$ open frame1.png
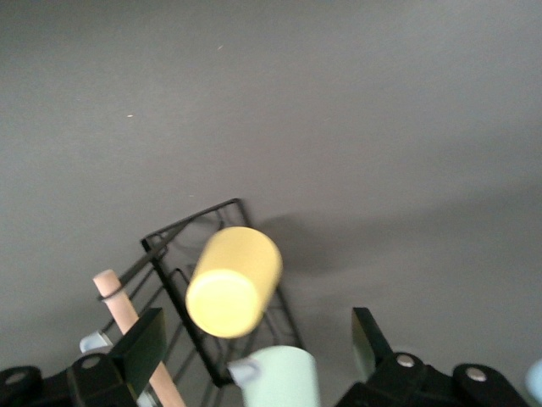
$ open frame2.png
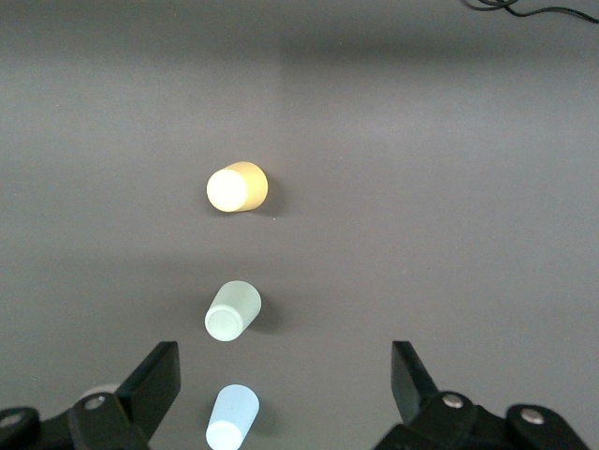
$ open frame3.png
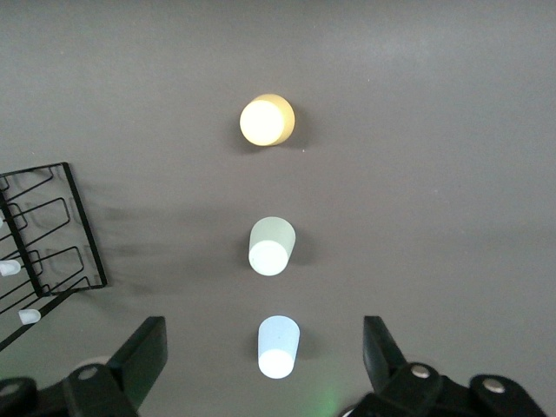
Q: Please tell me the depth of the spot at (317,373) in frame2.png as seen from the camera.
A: Depth: 61.7 centimeters.
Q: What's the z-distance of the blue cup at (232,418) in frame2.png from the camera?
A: Approximately 56.2 centimeters.
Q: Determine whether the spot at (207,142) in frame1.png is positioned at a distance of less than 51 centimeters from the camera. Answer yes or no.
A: yes
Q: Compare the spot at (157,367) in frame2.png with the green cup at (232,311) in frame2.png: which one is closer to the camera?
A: The closer one is the spot at (157,367) in frame2.png.
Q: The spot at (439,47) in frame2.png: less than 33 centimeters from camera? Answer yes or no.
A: no
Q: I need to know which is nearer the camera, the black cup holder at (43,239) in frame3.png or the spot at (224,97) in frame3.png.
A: Should be the spot at (224,97) in frame3.png.
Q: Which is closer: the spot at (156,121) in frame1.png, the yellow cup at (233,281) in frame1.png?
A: The yellow cup at (233,281) in frame1.png is closer.
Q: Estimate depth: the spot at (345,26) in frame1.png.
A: Around 33.5 centimeters.
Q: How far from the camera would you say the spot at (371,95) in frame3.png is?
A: About 49.9 centimeters from the camera.
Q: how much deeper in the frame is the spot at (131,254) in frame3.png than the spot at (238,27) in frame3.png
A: About 11.3 centimeters.
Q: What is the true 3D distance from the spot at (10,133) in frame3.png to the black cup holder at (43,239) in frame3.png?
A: Straight line: 18.4 centimeters.
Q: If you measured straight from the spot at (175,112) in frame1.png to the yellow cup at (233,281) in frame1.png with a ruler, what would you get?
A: 22.1 centimeters or so.
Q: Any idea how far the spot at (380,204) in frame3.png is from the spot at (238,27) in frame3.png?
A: 34.5 centimeters
